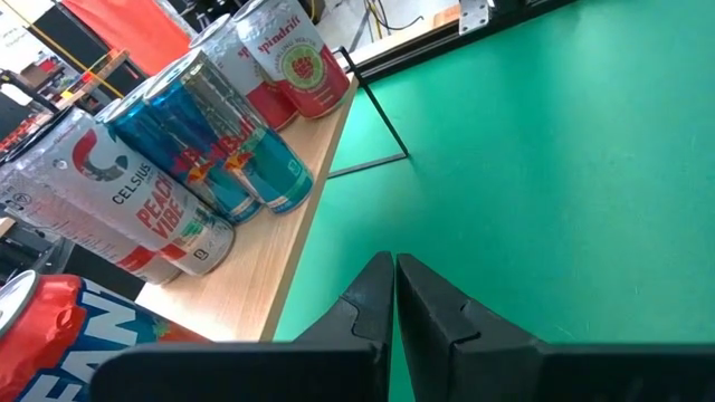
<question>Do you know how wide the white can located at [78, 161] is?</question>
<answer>Approximately 5 centimeters</answer>
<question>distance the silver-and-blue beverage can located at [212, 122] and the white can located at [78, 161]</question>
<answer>Approximately 9 centimeters</answer>
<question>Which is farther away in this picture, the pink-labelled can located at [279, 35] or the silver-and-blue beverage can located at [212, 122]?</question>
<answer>The pink-labelled can</answer>
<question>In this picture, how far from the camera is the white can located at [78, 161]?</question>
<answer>Approximately 23 centimeters</answer>
